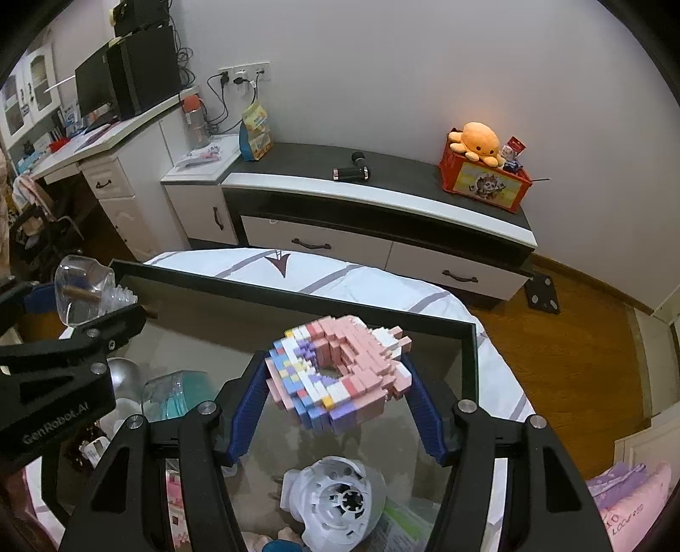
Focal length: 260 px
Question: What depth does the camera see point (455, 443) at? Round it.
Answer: About 6cm.

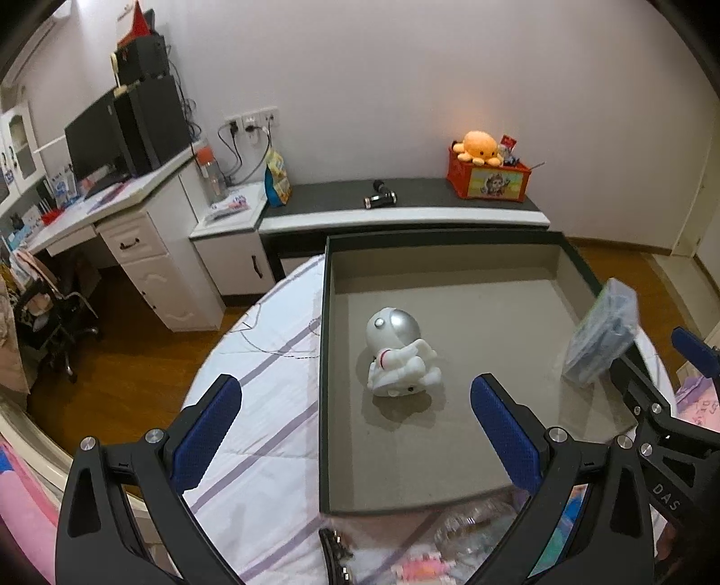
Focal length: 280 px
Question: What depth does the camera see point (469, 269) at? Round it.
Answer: About 29cm.

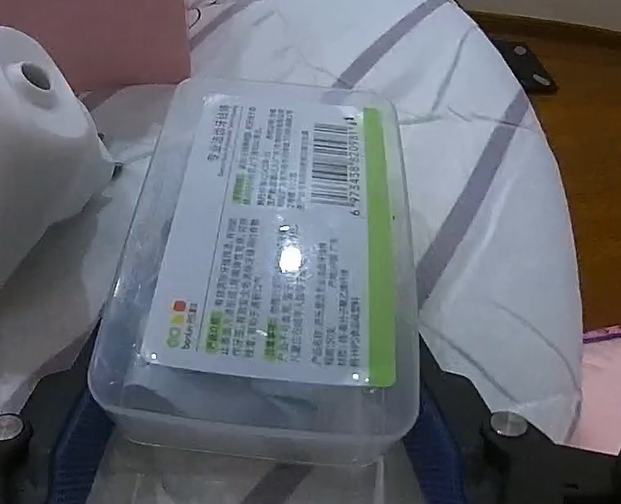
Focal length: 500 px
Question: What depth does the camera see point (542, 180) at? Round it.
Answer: About 16cm.

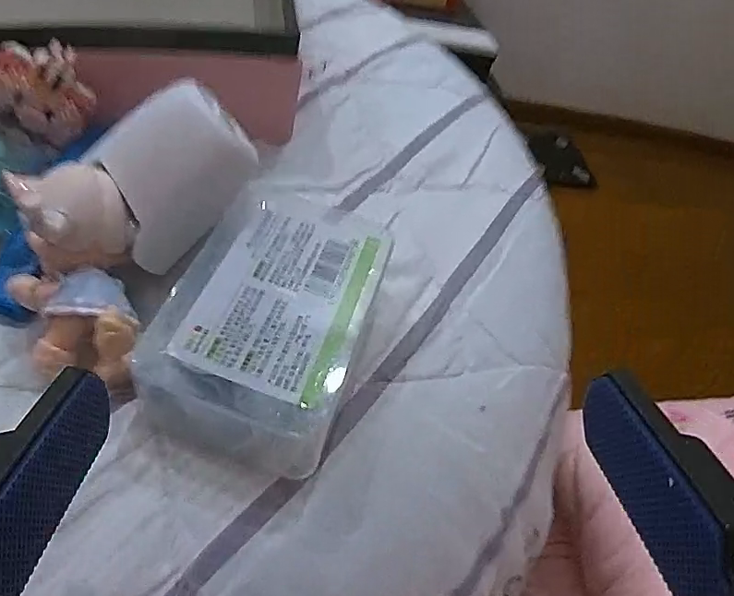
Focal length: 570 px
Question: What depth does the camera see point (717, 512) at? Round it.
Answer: About 7cm.

